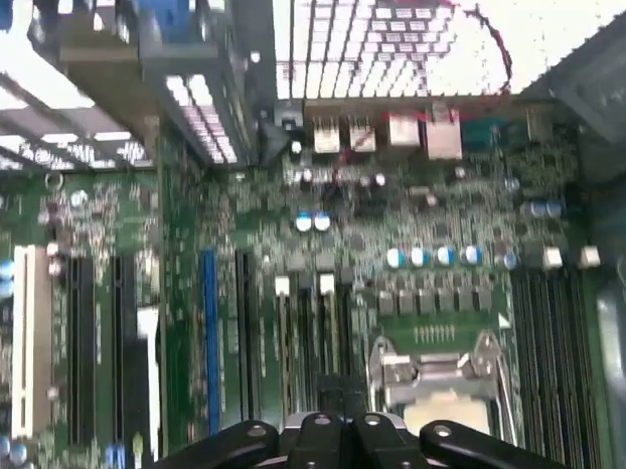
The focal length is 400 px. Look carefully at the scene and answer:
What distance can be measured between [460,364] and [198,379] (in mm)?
128

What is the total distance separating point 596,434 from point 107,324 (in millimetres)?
257

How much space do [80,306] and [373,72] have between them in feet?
0.563

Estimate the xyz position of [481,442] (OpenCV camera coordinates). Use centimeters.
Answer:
(4.1, 5.1, 9.6)

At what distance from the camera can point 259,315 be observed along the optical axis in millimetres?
201

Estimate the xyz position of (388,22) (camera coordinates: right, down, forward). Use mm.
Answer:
(23, -65, 123)

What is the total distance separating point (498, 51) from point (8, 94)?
6.46 inches

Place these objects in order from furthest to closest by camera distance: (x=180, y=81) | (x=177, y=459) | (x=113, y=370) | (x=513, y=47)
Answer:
(x=113, y=370) > (x=513, y=47) > (x=180, y=81) > (x=177, y=459)

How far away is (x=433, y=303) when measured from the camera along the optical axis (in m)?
0.206

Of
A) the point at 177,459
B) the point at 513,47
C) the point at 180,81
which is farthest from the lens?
the point at 513,47

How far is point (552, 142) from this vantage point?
222 millimetres

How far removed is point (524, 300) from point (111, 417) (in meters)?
0.218

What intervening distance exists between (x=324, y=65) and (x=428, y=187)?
0.095 metres

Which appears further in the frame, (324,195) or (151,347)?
(324,195)

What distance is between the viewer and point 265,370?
0.199m

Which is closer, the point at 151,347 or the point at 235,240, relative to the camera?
the point at 151,347

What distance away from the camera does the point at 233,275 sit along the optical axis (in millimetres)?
203

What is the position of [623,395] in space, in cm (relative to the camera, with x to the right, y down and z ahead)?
(15.9, 8.2, 20.1)

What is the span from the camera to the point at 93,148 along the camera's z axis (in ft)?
0.562

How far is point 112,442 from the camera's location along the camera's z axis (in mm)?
191

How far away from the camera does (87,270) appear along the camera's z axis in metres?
0.194

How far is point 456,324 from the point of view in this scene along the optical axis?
207 millimetres

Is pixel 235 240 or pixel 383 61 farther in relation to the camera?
pixel 235 240
